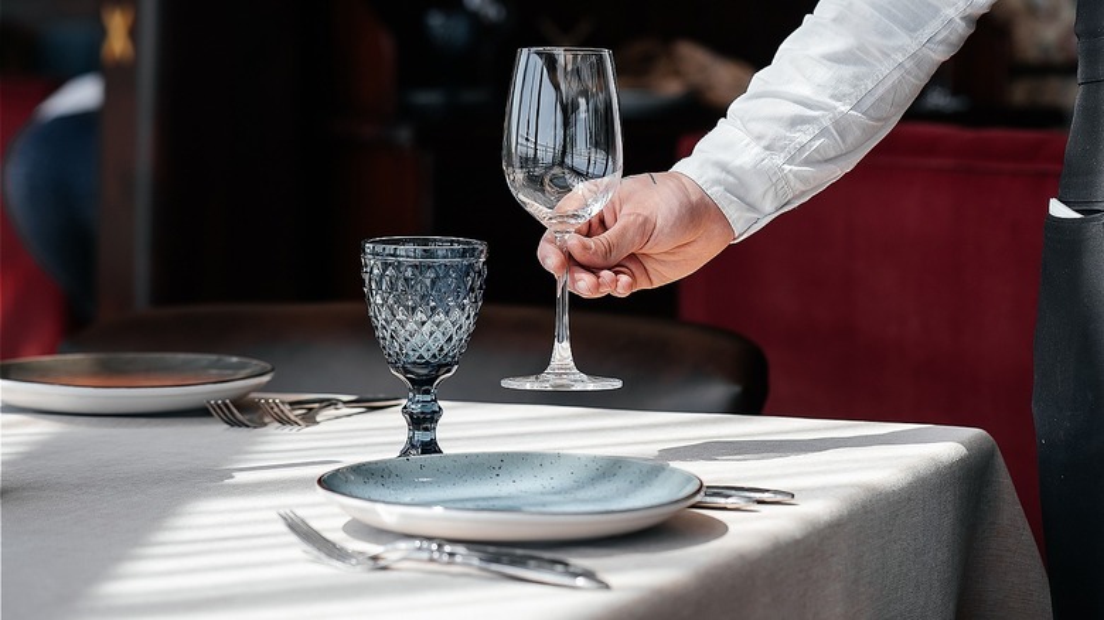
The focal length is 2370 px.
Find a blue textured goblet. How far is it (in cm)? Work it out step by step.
Pixel: (423, 316)
Endpoints: (421, 452), (423, 237)
Apparent size = √((423 − 421)² + (452 − 237)²) = 215 px
True size ≈ 15.1 cm
Depth = focal length × true size ÷ apparent size = 2370 × 15.1 ÷ 215 = 166.5 cm
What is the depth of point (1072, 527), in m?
1.910
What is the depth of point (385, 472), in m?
1.513
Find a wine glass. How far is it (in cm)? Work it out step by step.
Pixel: (562, 166)
Endpoints: (559, 387), (562, 47)
Apparent size = √((562 − 559)² + (387 − 47)²) = 340 px
True size ≈ 24.7 cm
Depth = focal length × true size ÷ apparent size = 2370 × 24.7 ÷ 340 = 172.2 cm
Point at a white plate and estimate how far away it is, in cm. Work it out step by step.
Pixel: (510, 494)
Endpoints: (323, 494), (699, 494)
Apparent size = 699 − 323 = 376 px
True size ≈ 23.7 cm
Depth = focal length × true size ÷ apparent size = 2370 × 23.7 ÷ 376 = 149.4 cm
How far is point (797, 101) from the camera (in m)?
2.058
